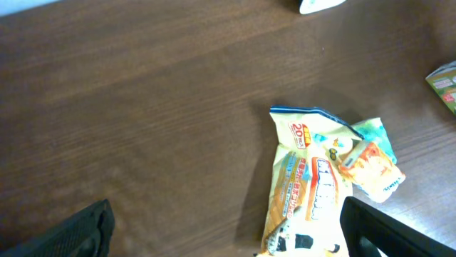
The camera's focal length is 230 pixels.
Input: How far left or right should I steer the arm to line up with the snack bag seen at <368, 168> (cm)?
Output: 18.4 cm to the right
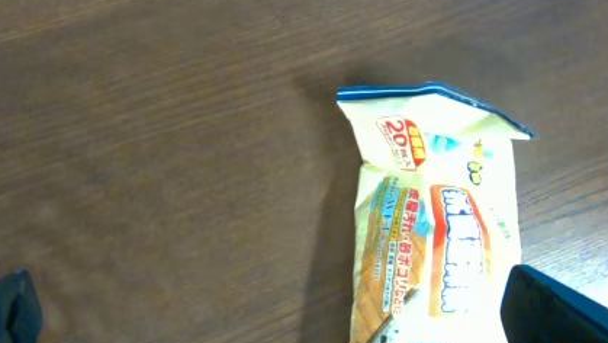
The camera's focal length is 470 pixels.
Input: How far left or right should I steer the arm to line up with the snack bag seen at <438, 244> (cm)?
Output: 10.3 cm to the right
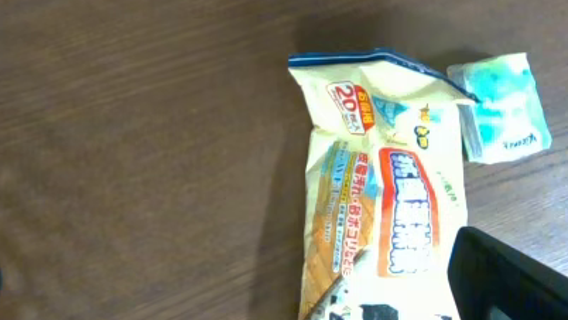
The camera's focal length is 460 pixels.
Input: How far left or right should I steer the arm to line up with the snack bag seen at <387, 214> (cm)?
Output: 10.3 cm to the right
